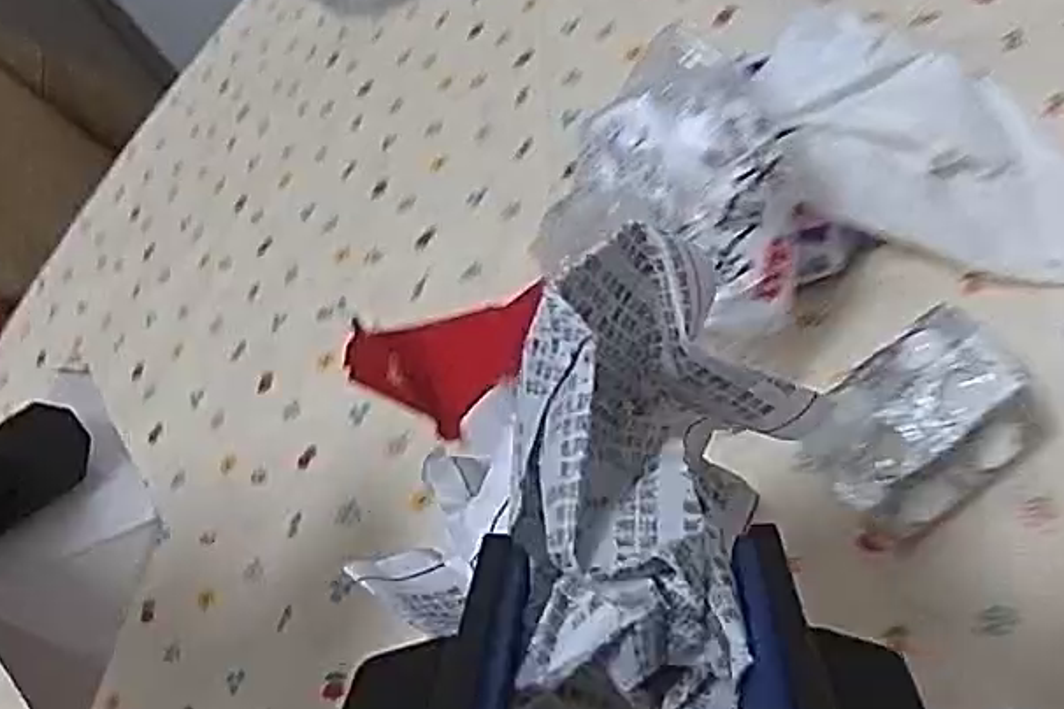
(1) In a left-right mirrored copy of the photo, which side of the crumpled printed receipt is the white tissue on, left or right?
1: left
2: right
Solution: 1
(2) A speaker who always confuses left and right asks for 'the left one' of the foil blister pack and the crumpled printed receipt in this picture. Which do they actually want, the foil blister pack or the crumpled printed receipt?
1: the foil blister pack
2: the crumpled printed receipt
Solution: 1
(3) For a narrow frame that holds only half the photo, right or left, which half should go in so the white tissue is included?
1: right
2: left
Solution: 1
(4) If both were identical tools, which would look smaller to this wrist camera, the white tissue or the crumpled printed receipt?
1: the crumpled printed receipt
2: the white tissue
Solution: 2
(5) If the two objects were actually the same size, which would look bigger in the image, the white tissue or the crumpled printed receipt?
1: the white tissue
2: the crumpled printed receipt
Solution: 2
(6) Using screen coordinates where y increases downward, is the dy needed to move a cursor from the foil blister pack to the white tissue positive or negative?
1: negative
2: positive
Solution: 1
